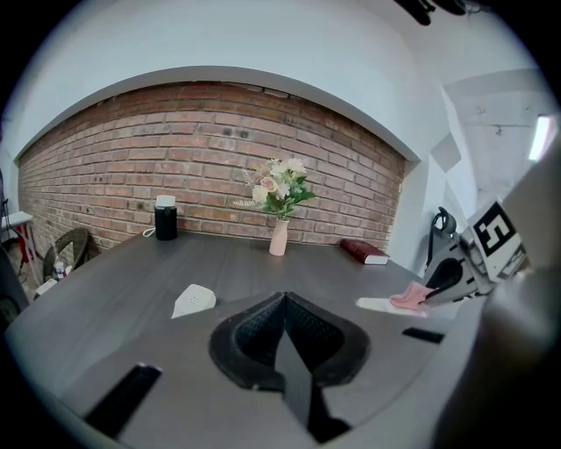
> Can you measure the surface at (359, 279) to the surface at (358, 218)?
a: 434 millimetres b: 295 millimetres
a
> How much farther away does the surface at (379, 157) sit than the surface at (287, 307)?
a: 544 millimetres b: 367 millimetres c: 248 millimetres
a
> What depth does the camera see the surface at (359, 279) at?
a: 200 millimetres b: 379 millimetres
b
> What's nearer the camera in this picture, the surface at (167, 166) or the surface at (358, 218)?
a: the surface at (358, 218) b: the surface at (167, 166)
b
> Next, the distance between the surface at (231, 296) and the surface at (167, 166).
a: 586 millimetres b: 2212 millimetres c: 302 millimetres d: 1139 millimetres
a
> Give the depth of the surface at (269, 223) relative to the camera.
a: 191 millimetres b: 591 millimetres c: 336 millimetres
b
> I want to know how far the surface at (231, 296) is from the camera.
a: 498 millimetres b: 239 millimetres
b
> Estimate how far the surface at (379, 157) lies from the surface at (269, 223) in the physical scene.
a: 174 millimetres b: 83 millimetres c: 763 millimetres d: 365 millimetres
c
